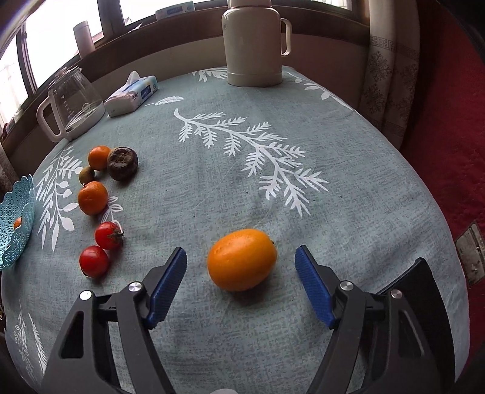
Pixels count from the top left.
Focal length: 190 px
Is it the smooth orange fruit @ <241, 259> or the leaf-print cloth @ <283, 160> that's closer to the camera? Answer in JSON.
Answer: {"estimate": "smooth orange fruit"}
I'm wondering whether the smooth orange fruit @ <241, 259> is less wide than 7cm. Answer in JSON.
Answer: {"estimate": true}
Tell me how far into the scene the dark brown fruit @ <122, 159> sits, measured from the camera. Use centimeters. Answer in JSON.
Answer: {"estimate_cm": 19.0}
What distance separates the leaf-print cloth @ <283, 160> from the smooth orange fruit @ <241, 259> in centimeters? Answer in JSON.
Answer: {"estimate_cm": 12.2}
